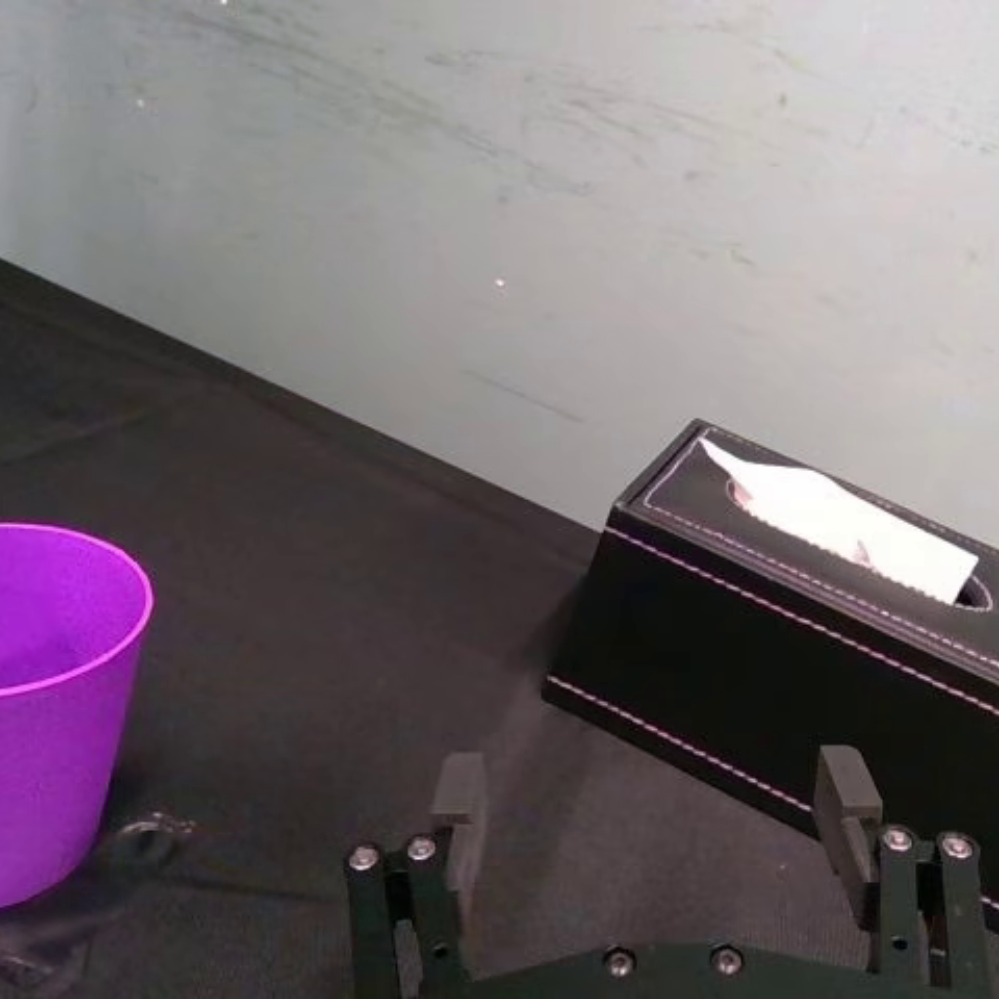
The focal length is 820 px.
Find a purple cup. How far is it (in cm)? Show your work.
Location: (38, 612)
Edges: (39, 525), (39, 891)
Apparent size = 891 - 525 = 366 px
True size: about 9.4 cm
Depth = focal length * true size / apparent size = 820 * 9.4 / 366 = 21.1 cm
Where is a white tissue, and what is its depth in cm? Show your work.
Location: (796, 500)
Edges: (719, 466), (968, 576)
Apparent size = sqrt((968 - 719)^2 + (576 - 466)^2) = 272 px
True size: about 10.7 cm
Depth = focal length * true size / apparent size = 820 * 10.7 / 272 = 32.3 cm
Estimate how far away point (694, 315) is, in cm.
66.9
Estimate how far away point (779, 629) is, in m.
0.289
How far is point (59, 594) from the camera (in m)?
0.219
